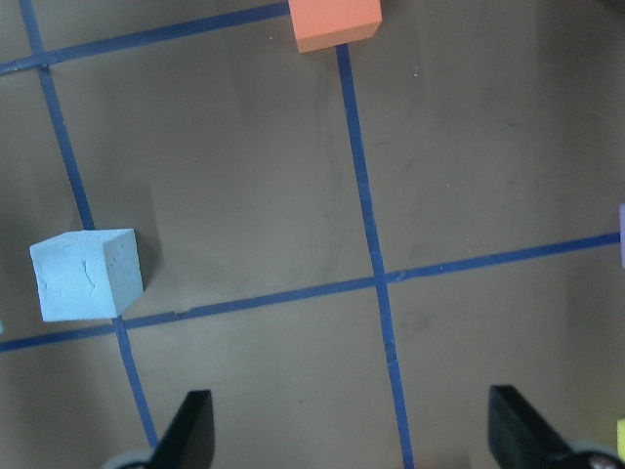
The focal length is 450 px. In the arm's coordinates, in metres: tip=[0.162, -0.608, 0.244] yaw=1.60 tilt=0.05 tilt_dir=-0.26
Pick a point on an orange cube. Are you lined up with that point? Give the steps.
Orange cube: pixel (324, 23)
Going straight down, the gripper lands at: (332, 255)
Error right in the picture: about -0.005 m
Error up in the picture: about 0.173 m
Picture right, in the arm's axes = (cos(yaw), sin(yaw)) = (cos(1.60), sin(1.60)) = (-0.029, 1.000)
Picture up, in the arm's axes = (-sin(yaw), cos(yaw)) = (-1.000, -0.029)
Move = error right * picture right + error up * picture up = -0.005 * (-0.029, 1.000) + 0.173 * (-1.000, -0.029) = (-0.173, -0.010) m
Target = tip + move = (0.162, -0.608) + (-0.173, -0.010) = (-0.011, -0.618) m
Length of the move = sqrt((-0.173)^2 + (-0.010)^2) = 0.173 m
Lined up (within 0.02 m)? 0.173 >= 0.02, so no
